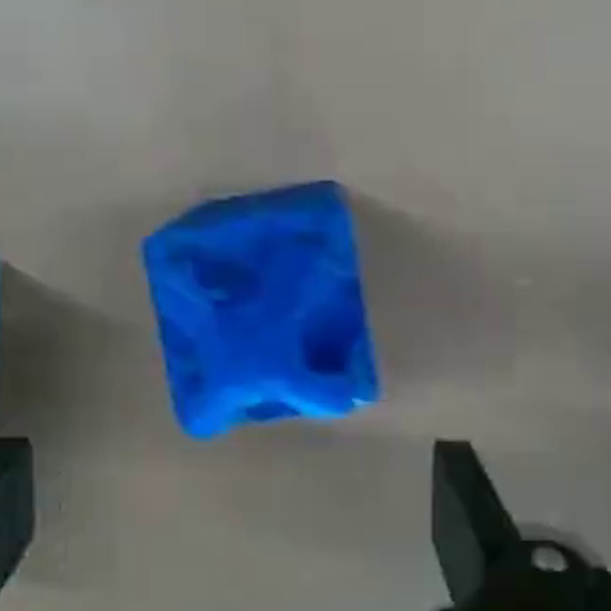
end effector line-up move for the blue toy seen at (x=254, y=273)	right by 0.2 inches / up by 1.6 inches
